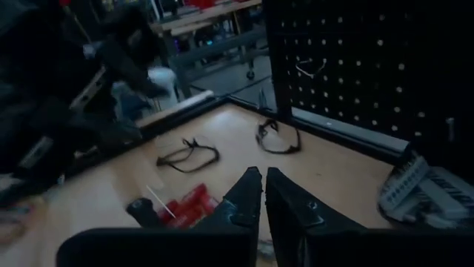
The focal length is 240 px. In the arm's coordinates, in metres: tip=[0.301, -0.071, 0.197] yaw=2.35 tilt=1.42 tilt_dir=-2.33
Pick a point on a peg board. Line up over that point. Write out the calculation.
Peg board: pixel (372, 44)
Spot straight below the gripper: below the picture
Offset right in the picture: about 0.183 m
Offset up in the picture: about 0.280 m
Picture right, in the arm's axes = (cos(yaw), sin(yaw)) = (cos(2.35), sin(2.35)) = (-0.703, 0.711)
Picture up, in the arm's axes = (-sin(yaw), cos(yaw)) = (-0.711, -0.703)
Move = offset right * picture right + offset up * picture up = 0.183 * (-0.703, 0.711) + 0.280 * (-0.711, -0.703) = (-0.328, -0.067) m
New position = tip + move = (0.301, -0.071) + (-0.328, -0.067) = (-0.027, -0.138) m
Length of the move = sqrt((-0.328)^2 + (-0.067)^2) = 0.335 m
Lined up to begin with (within 0.02 m)? 0.335 >= 0.02, so no
